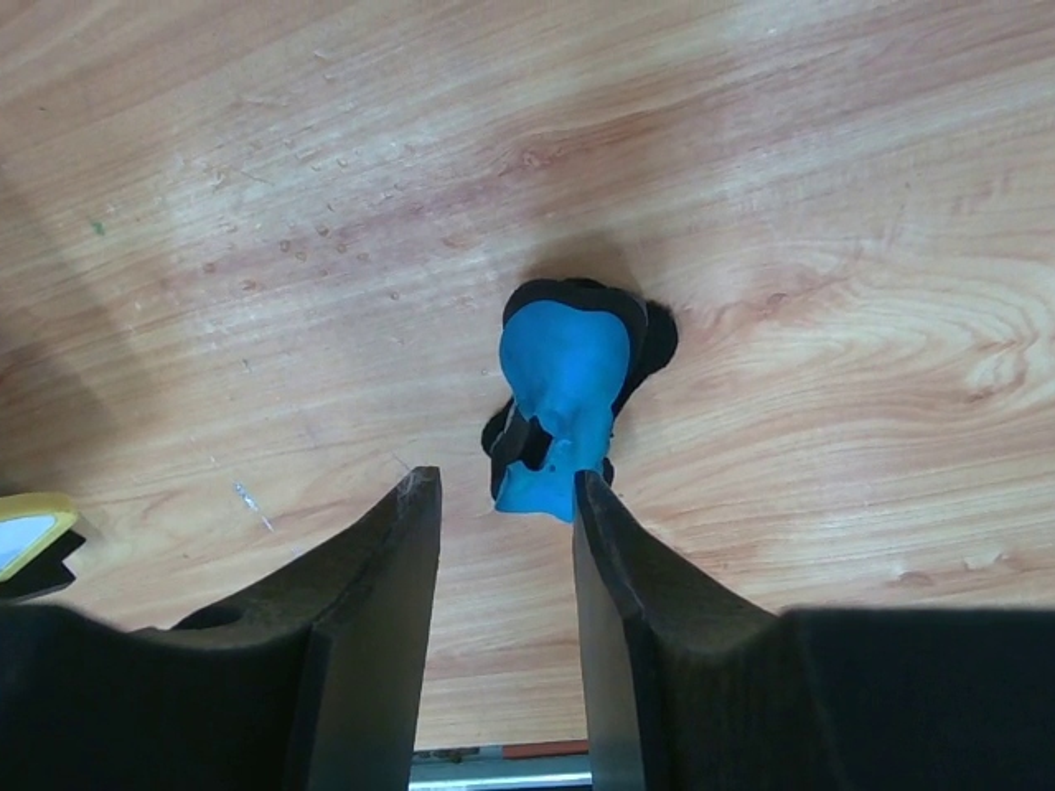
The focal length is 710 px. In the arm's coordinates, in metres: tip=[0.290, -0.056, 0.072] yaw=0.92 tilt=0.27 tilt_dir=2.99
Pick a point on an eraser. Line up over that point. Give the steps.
Eraser: pixel (564, 397)
Going straight down, the gripper lands at: (530, 392)
Offset right in the picture ~ 0.008 m
Offset up in the picture ~ -0.001 m
Picture right, in the arm's axes = (cos(yaw), sin(yaw)) = (cos(0.92), sin(0.92)) = (0.606, 0.796)
Picture up, in the arm's axes = (-sin(yaw), cos(yaw)) = (-0.796, 0.606)
Move = offset right * picture right + offset up * picture up = 0.008 * (0.606, 0.796) + (-0.001) * (-0.796, 0.606) = (0.006, 0.006) m
New position = tip + move = (0.290, -0.056) + (0.006, 0.006) = (0.296, -0.050) m
Distance to move = sqrt(0.006**2 + 0.006**2) = 0.008 m
Lined up to begin with (within 0.02 m)? 0.008 < 0.02, so yes
